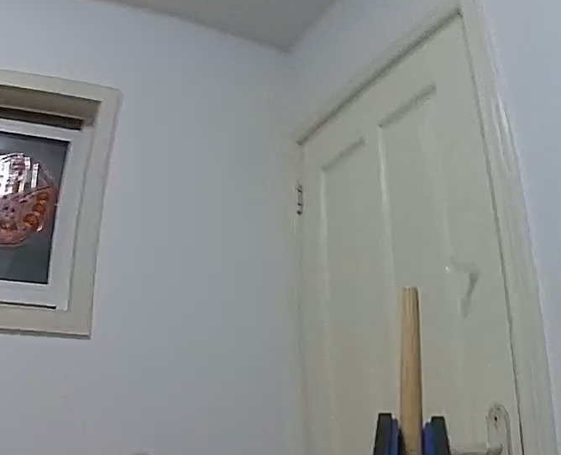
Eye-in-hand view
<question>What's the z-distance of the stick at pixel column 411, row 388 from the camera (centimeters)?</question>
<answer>Maybe 12.1 cm.</answer>
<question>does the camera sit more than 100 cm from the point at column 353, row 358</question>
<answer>Yes.</answer>
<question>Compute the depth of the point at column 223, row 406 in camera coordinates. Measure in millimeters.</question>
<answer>Depth: 1544 mm.</answer>
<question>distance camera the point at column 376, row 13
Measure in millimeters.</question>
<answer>Approximately 1611 mm.</answer>
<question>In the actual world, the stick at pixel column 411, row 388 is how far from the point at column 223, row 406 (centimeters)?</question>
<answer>Roughly 152.5 cm in a straight line.</answer>
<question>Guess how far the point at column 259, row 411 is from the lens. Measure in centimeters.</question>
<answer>The depth is 158.2 cm.</answer>
